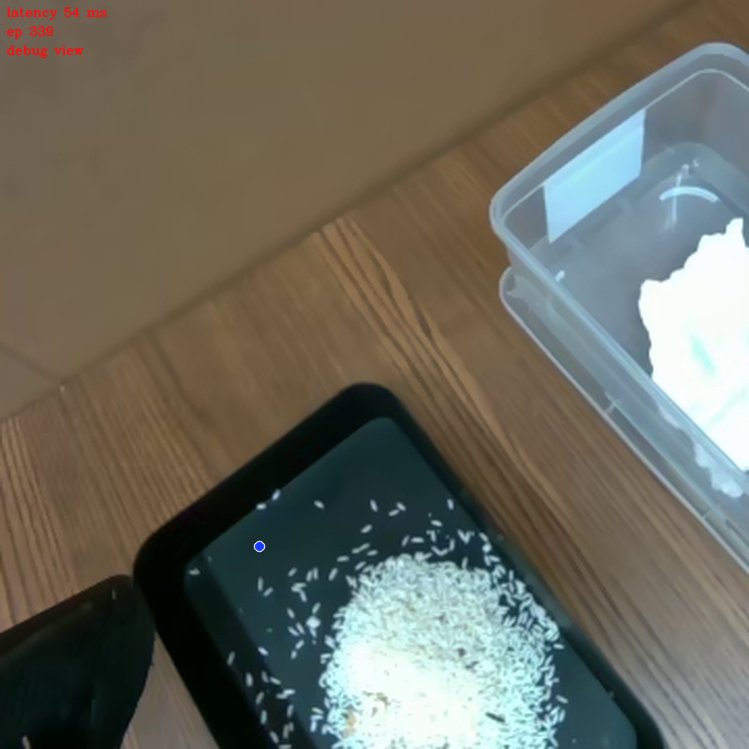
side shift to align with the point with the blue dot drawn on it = Left by 13.7 centimeters
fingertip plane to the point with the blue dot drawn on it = 26.1 centimeters
